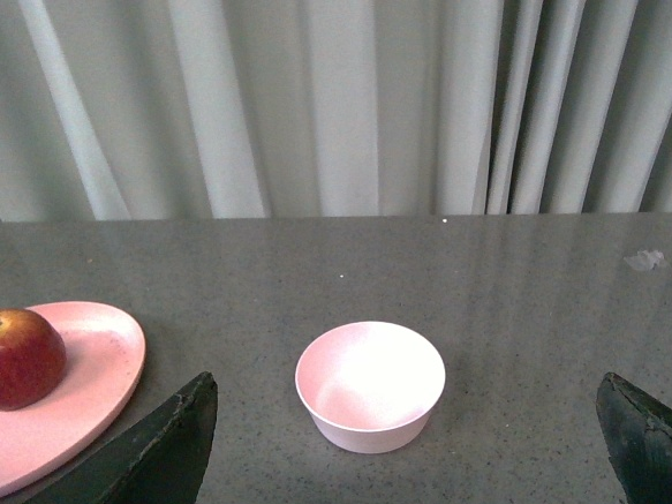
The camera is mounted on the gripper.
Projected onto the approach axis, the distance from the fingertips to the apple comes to 9.1 inches.
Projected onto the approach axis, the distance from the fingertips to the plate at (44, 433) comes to 7.2 inches.
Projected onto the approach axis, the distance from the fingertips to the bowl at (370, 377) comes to 9.5 inches.
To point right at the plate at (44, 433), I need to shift 10.8 inches left and 8.7 inches down.
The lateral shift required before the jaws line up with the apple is 11.7 inches left.
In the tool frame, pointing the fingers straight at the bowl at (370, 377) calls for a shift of 0.3 inches left and 8.4 inches down.
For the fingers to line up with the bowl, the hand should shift 0.3 inches left.
